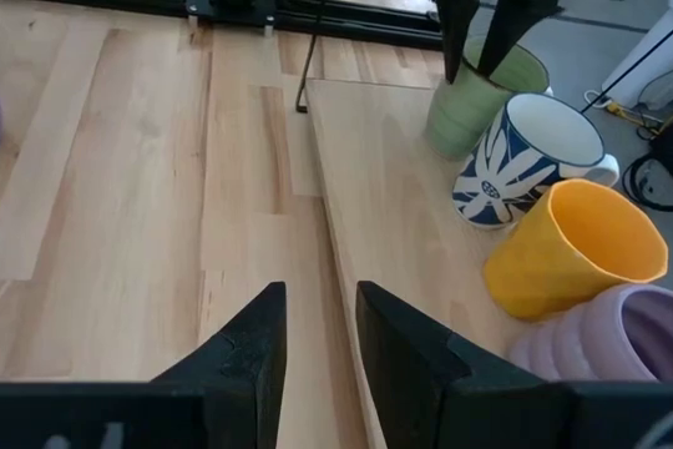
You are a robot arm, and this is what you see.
Prompt: What's the straight-line gap from fingertip to the white patterned mug at pixel (537, 149)?
a) 14.9 cm
b) 7.9 cm
c) 53.5 cm
d) 28.2 cm
Response: d) 28.2 cm

Prompt: The green mug at pixel (469, 100): nearer than 20 cm to the end effector's fingertips?
a) Yes
b) No
Response: b) No

Prompt: How far off are the gripper fingertips from the orange ceramic mug at pixel (560, 255)?
a) 11.2 cm
b) 16.8 cm
c) 7.4 cm
d) 25.2 cm
Response: d) 25.2 cm

